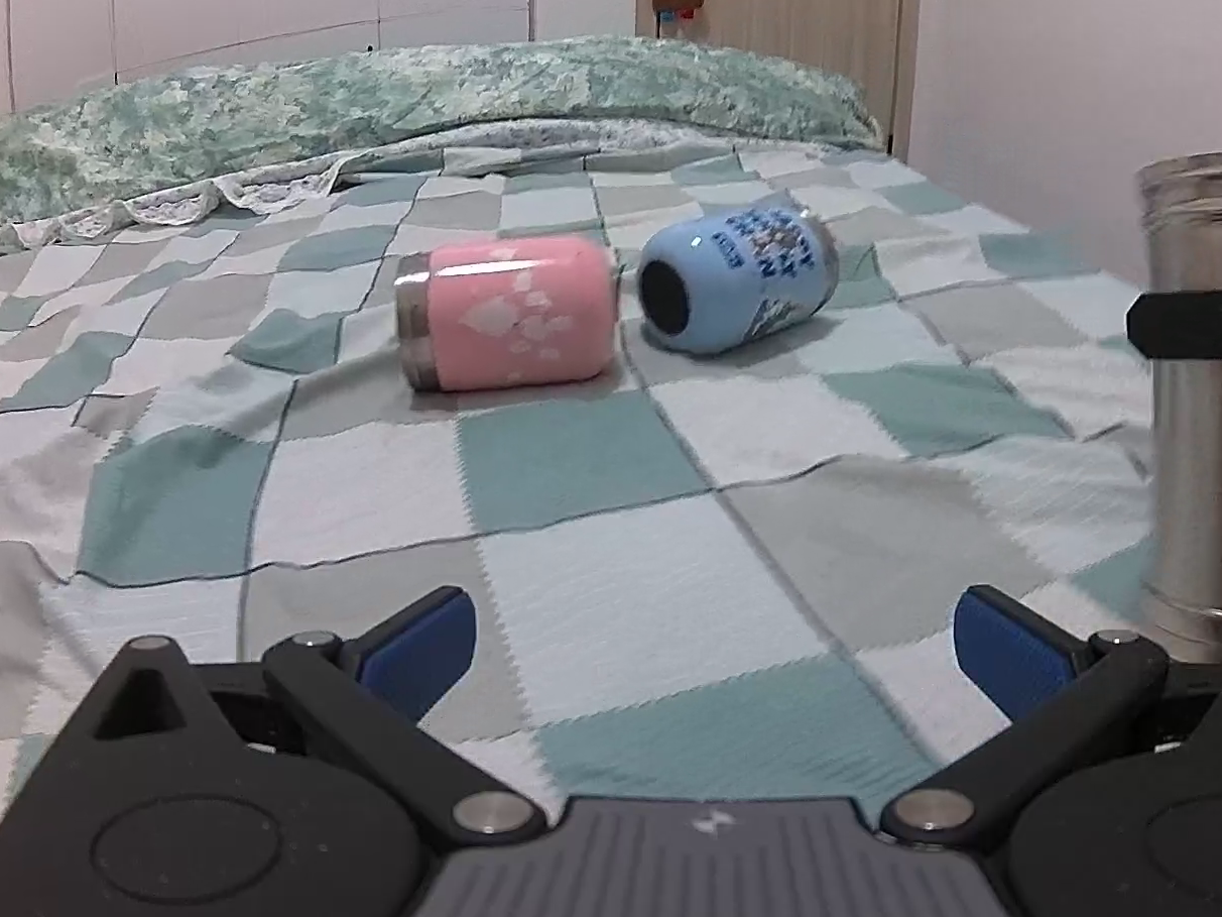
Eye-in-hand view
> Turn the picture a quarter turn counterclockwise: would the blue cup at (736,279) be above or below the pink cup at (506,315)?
above
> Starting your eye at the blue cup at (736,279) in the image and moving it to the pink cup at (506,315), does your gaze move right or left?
left
